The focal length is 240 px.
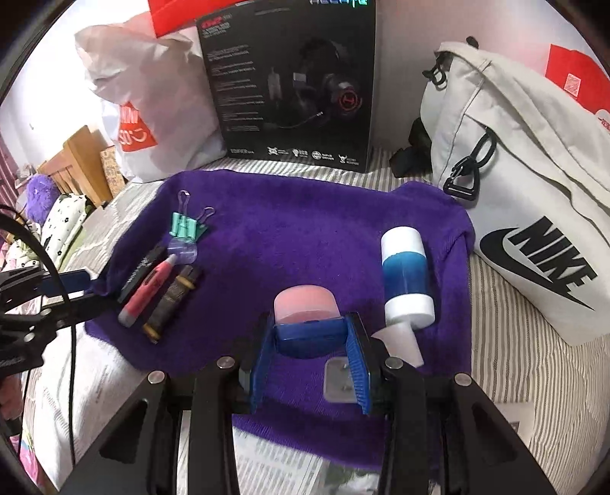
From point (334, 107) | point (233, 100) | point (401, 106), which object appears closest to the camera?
point (334, 107)

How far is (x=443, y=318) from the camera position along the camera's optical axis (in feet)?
0.494

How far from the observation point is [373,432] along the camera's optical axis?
12.1 centimetres

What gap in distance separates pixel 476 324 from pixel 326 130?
10.36 inches

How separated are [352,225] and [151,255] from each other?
0.695 feet

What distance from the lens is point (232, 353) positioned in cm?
8.4

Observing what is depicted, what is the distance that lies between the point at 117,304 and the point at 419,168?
396 mm

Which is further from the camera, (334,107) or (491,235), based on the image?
(334,107)

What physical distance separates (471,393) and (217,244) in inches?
9.10

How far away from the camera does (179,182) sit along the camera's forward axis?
0.831 feet

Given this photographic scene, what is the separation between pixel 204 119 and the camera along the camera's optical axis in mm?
268

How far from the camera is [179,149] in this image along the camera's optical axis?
274mm

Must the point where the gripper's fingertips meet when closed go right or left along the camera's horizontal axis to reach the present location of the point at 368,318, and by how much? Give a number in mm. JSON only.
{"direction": "right", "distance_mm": 44}

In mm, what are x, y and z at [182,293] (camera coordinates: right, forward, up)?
(-111, 182, -30)

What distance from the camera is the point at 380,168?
0.968 feet

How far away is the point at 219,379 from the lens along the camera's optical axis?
6.8 centimetres

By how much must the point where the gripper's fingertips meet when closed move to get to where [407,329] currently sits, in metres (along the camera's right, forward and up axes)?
(0.062, 0.007, -0.008)

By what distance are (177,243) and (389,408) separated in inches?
9.35

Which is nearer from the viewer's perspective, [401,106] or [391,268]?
[391,268]

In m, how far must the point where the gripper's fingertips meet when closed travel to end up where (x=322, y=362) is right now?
0.045

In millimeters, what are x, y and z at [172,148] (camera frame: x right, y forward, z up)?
(-197, 267, 159)

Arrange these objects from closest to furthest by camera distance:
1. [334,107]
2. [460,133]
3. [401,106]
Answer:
1. [460,133]
2. [334,107]
3. [401,106]

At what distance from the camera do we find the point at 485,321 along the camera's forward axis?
0.162 m

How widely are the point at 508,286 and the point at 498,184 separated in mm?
114

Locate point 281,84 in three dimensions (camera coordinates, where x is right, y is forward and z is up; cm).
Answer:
(-3.2, 21.3, 20.1)

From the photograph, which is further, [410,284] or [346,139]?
[346,139]

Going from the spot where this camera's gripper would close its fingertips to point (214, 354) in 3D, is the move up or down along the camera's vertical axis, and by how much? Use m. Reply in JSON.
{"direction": "down", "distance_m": 0.037}
